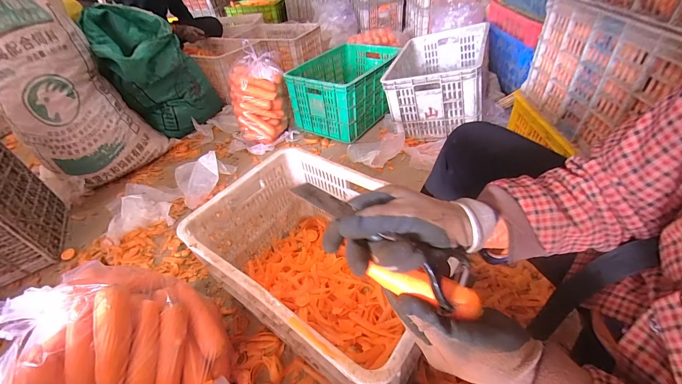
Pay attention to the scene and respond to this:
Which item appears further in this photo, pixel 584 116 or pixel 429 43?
pixel 429 43

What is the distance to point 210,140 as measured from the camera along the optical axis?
1.395m

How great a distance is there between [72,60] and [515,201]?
56.72 inches

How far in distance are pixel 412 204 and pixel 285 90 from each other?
114.8cm

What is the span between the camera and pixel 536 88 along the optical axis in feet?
2.622

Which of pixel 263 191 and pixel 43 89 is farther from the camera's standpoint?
pixel 43 89

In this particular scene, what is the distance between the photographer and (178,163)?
128.8 centimetres

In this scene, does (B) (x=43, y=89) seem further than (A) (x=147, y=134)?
No

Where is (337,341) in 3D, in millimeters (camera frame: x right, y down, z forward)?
(-6, 296, 577)

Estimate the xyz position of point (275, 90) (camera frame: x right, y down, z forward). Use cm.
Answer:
(-27.4, -42.6, 123.0)

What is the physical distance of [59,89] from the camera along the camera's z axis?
1008 millimetres

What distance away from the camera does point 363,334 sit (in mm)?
578

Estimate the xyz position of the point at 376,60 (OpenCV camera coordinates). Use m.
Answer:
(0.179, -0.668, 1.483)

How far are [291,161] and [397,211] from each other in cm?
57.9

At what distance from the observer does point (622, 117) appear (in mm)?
547

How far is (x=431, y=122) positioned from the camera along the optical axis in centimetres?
112.3

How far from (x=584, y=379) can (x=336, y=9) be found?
2781 mm

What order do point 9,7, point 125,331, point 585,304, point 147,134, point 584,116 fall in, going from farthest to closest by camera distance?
point 147,134, point 9,7, point 584,116, point 125,331, point 585,304

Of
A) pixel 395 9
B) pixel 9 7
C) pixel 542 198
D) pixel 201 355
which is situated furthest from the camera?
pixel 395 9

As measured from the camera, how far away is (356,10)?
2.367 m

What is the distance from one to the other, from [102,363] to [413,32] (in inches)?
89.76

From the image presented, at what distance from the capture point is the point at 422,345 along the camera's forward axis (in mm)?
286

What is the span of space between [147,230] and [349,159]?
2.458 feet
